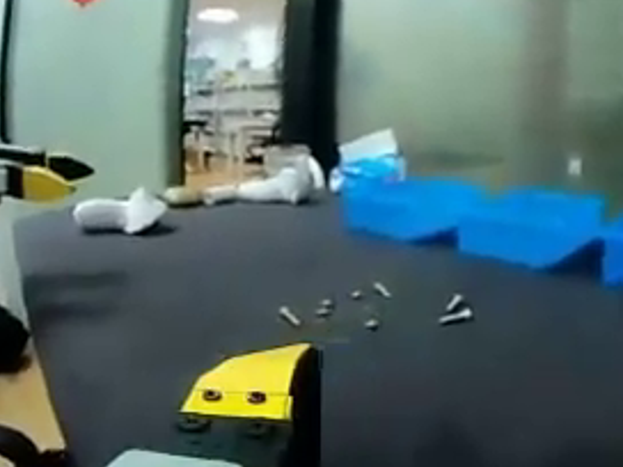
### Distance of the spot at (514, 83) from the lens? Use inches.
About 28.1 in

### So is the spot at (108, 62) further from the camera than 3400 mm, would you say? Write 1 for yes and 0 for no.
0

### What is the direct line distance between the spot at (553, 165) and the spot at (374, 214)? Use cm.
About 32.4 cm

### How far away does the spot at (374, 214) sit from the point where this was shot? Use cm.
About 59.2 cm

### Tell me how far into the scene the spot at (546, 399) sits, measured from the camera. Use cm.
About 23.4 cm

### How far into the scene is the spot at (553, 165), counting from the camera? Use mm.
About 688 mm

